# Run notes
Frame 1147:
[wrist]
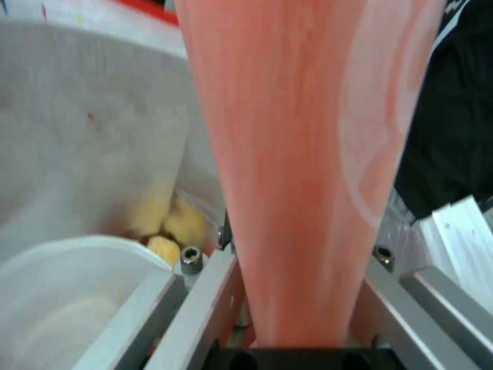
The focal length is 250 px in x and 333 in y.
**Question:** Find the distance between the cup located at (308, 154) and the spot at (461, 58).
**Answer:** Approximately 66.4 cm.

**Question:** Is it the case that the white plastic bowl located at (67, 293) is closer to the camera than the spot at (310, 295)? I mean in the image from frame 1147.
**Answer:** No.

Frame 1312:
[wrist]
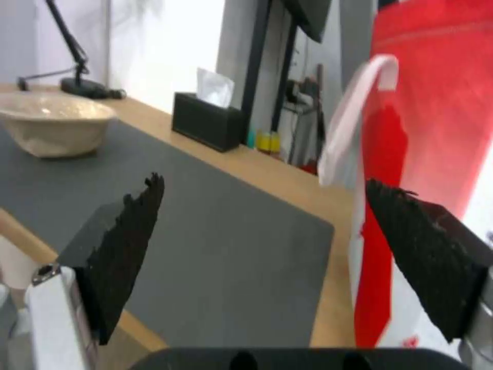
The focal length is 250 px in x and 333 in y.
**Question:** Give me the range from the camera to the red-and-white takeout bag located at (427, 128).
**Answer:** Around 19.5 cm.

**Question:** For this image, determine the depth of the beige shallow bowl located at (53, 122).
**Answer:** Estimated at 44.1 cm.

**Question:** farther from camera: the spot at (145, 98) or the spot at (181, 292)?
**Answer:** The spot at (145, 98) is further away.

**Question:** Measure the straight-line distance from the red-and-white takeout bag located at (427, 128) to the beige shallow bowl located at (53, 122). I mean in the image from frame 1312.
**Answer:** I get 54.8 cm.

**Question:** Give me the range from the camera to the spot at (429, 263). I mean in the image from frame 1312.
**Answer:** Estimated at 8.9 cm.

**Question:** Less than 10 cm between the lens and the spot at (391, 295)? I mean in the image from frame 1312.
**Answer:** No.

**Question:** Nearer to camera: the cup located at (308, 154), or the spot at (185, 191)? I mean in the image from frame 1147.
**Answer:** The cup located at (308, 154) is closer.

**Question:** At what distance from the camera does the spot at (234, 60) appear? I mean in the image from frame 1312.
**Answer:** Looks like 98.2 cm.

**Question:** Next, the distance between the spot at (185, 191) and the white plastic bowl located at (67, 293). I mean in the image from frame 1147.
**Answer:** About 16.5 cm.

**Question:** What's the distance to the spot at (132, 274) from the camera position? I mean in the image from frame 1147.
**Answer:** Around 30.5 cm.

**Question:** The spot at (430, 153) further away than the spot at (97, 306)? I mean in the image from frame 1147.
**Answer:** Yes.

